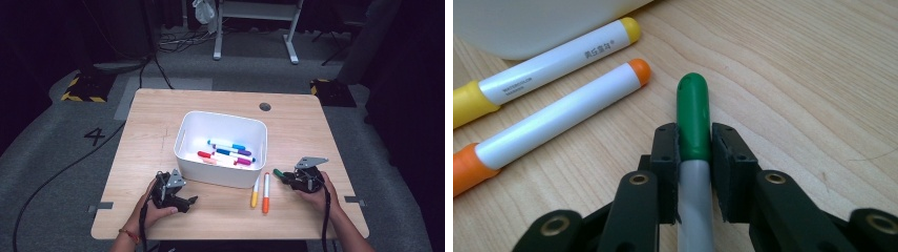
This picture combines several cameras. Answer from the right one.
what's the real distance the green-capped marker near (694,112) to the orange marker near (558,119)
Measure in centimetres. They're about 6.4 cm apart.
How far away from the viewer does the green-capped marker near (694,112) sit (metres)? Somewhere near 0.093 m.
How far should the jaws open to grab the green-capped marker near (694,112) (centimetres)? roughly 1.4 cm
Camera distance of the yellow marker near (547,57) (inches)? Looks like 4.8 in.
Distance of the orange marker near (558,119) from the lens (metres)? 0.107 m from the camera.
